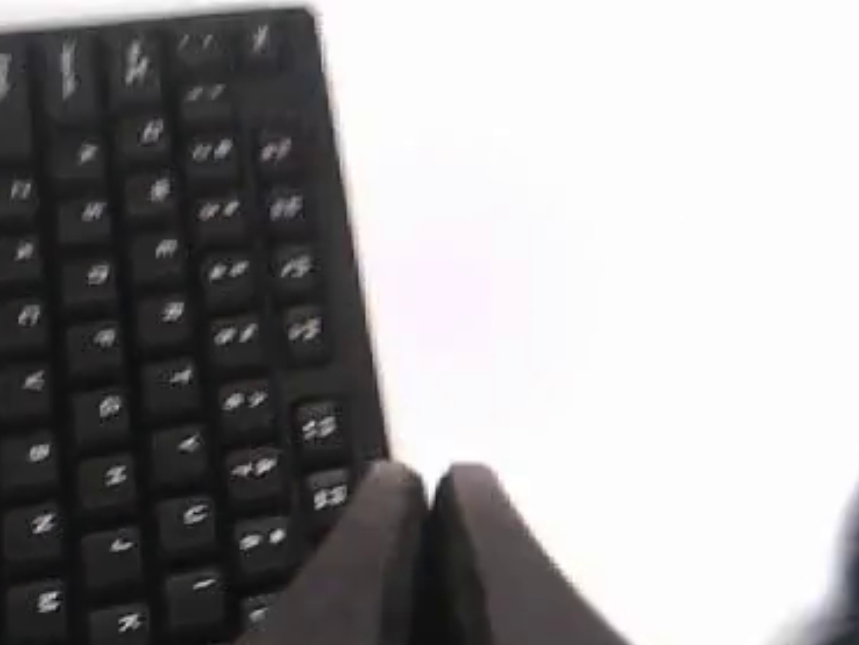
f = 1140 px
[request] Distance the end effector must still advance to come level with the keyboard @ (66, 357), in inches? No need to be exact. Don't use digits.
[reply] Seven inches
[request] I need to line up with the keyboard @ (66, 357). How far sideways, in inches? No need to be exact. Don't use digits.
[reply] Four inches left
